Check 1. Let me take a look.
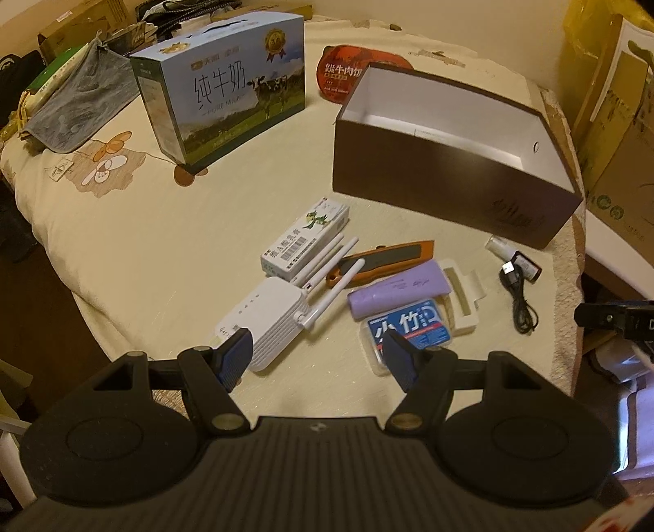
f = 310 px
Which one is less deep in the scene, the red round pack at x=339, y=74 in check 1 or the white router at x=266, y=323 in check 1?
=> the white router
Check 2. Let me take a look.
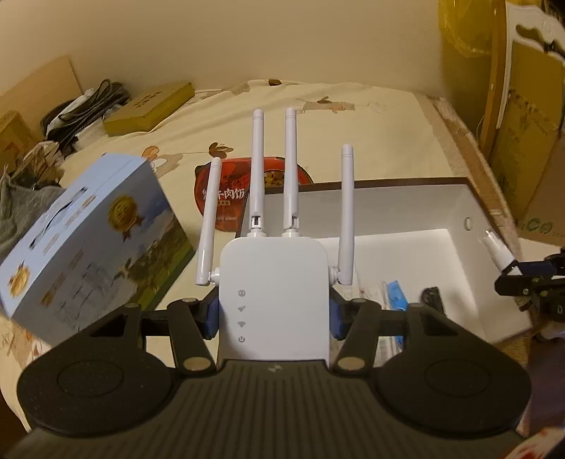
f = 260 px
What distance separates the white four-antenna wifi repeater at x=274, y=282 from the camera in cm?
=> ~12.3 cm
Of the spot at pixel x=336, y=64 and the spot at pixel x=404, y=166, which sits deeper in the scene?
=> the spot at pixel x=336, y=64
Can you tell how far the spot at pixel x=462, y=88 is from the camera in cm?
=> ~71.4 cm
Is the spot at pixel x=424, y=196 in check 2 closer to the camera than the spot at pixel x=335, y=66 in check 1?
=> yes
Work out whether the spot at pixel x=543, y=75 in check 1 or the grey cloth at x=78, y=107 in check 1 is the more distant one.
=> the spot at pixel x=543, y=75 in check 1
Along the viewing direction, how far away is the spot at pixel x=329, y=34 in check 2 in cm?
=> ~76.8 cm
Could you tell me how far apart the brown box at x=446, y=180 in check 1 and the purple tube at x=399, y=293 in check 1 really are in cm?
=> ~15.6 cm
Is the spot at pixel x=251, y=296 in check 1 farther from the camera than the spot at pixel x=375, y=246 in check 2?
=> no
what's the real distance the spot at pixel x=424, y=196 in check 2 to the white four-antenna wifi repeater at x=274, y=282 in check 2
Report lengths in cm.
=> ~32.4 cm
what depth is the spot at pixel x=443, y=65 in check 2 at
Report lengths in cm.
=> ~68.7 cm
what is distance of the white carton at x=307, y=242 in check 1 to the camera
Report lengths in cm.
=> ~33.3 cm
